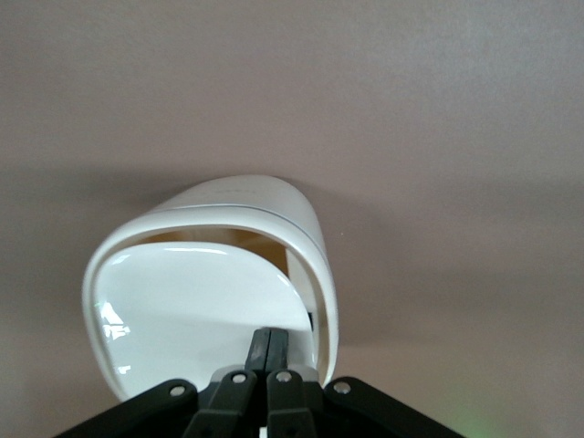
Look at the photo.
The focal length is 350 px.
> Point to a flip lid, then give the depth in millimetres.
x=197, y=307, 166 mm
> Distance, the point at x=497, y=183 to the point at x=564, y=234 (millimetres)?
76 mm.
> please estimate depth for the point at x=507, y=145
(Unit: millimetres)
274 mm.
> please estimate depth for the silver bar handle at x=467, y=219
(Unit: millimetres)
I don't see the silver bar handle anywhere in the frame.
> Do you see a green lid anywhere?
Nope.
